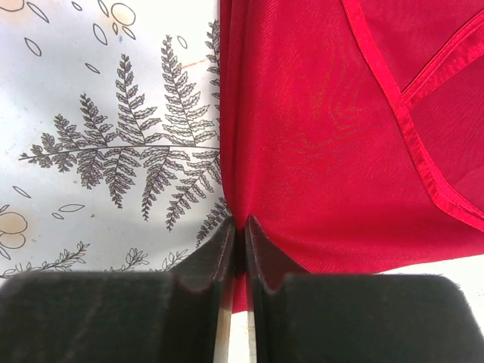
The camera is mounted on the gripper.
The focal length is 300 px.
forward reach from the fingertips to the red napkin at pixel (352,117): 4.3 cm
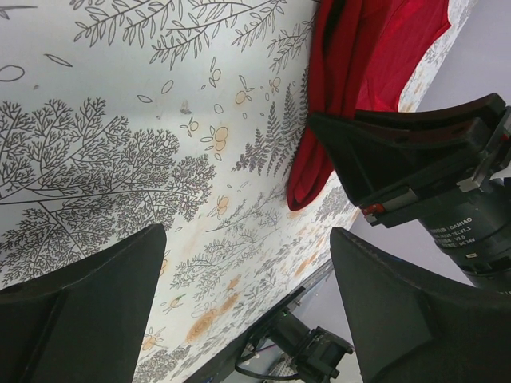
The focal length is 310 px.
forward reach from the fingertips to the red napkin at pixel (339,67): 11.9 cm
